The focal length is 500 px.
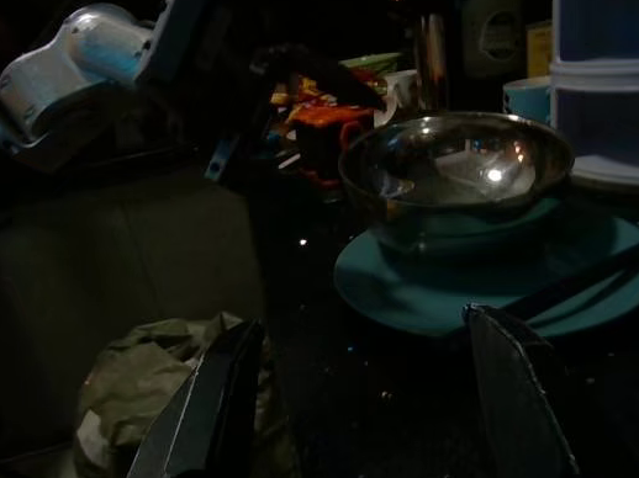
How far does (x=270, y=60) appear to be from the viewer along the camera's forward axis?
0.30 m

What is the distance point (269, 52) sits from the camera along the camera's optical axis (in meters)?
0.30

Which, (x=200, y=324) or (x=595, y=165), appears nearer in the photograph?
(x=595, y=165)

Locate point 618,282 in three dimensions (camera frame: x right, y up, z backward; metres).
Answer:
(0.187, -0.027, -0.309)

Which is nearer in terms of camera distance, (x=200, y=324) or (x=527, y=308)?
(x=527, y=308)

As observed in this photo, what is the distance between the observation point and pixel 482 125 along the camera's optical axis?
411 millimetres

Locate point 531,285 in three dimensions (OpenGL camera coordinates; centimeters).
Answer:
(14.2, -3.1, -33.3)

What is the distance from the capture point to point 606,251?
0.35 meters

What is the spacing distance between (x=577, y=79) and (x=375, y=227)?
10.85 inches

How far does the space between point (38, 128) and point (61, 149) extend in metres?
0.02

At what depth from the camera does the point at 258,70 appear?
293 millimetres

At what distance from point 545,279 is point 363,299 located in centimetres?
12.5

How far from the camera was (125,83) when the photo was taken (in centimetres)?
28.6

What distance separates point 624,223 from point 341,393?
25.8 centimetres

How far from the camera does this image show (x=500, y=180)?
384 millimetres

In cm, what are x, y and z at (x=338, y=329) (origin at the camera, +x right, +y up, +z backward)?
(1.2, -5.9, -32.7)

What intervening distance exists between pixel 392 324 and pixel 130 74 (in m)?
0.21

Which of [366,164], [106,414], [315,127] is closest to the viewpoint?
[366,164]

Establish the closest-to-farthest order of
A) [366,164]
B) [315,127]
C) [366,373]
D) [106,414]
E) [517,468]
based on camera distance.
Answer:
[517,468], [366,373], [366,164], [315,127], [106,414]

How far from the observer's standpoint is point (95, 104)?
1.020ft

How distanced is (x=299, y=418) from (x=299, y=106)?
55.4 cm

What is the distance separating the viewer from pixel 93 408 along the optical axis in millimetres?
939
